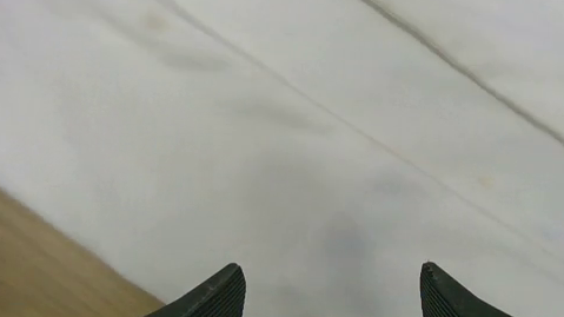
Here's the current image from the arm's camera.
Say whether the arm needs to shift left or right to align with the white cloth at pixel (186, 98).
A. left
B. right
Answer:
A
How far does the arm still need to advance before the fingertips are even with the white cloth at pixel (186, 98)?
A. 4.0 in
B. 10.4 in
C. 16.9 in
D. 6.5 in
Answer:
A
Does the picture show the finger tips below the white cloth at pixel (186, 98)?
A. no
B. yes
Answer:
B
